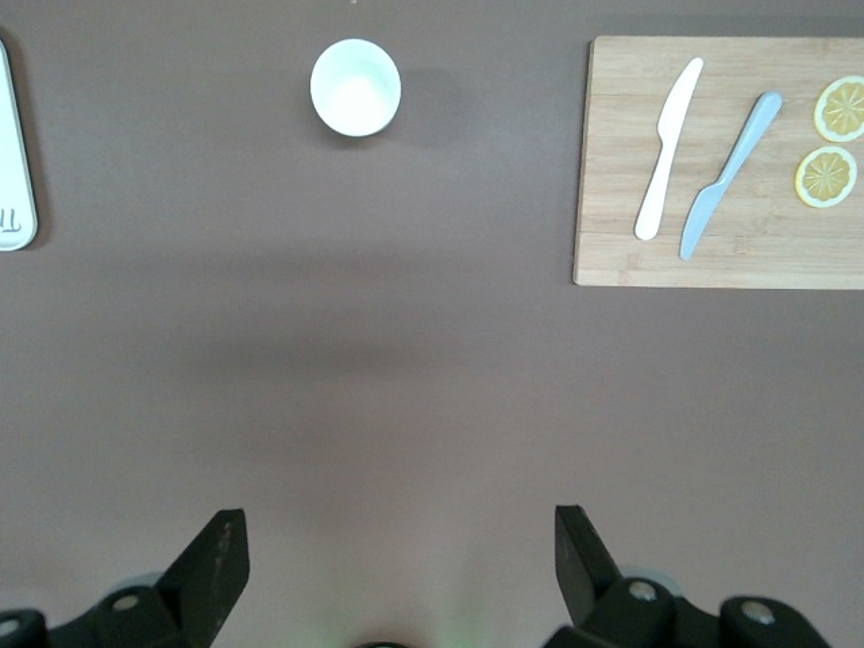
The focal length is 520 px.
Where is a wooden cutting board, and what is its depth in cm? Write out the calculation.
Location: (766, 239)
Edges: (718, 286), (721, 37)
Size in pixels = sqrt((721 - 718)**2 + (286 - 37)**2) = 249 px
True size ~ 23.9 cm
Distance = focal length * true size / size in pixels = 520 * 23.9 / 249 = 49.9 cm
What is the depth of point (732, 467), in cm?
60.5
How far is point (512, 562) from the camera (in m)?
0.636
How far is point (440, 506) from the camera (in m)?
0.619
